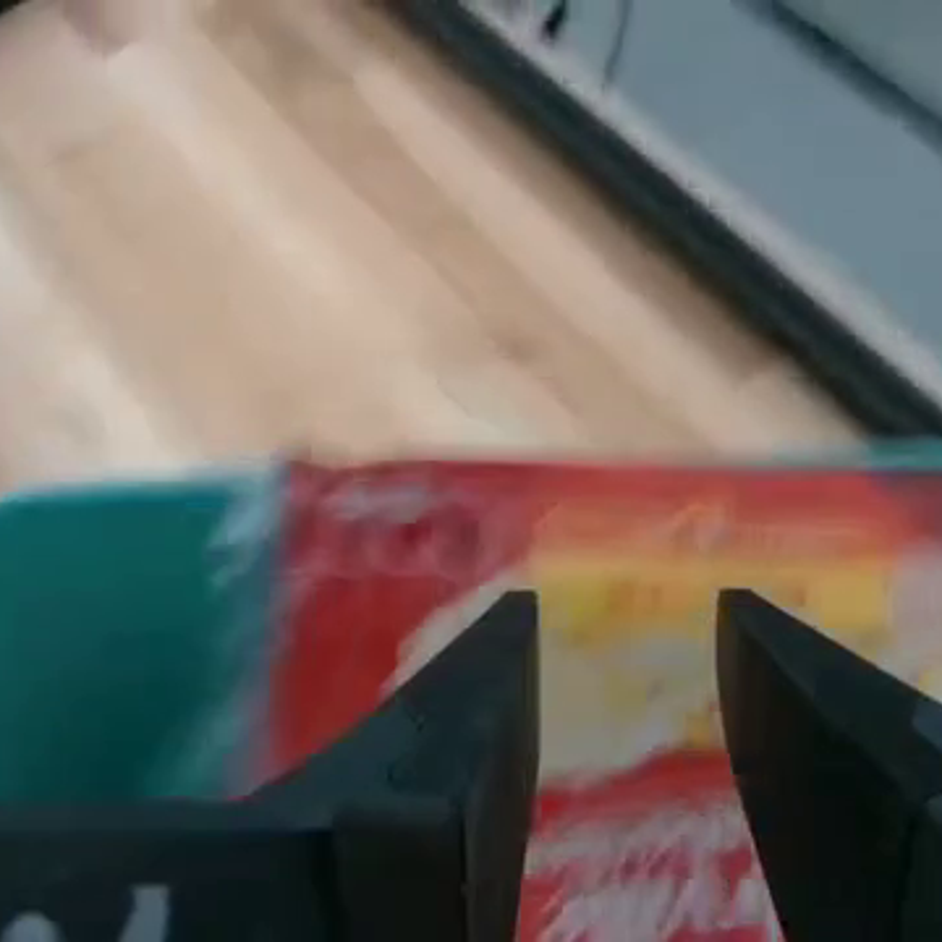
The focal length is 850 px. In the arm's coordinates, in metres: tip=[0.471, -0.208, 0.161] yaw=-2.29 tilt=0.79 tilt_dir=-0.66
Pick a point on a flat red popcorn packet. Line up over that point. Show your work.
Flat red popcorn packet: pixel (629, 642)
Where the gripper would land: (632, 669)
Gap right in the picture ≈ -0.001 m
Gap up in the picture ≈ 0.004 m
Picture right, in the arm's axes = (cos(yaw), sin(yaw)) = (cos(-2.29), sin(-2.29)) = (-0.659, -0.752)
Picture up, in the arm's axes = (-sin(yaw), cos(yaw)) = (0.752, -0.659)
Move = gap right × picture right + gap up × picture up = -0.001 × (-0.659, -0.752) + 0.004 × (0.752, -0.659) = (0.004, -0.002) m
New position = tip + move = (0.471, -0.208) + (0.004, -0.002) = (0.475, -0.210) m
Length of the move = √(0.004² + (-0.002)²) = 0.004 m
Lined up before moving (within 0.02 m)? 0.004 < 0.02, so yes
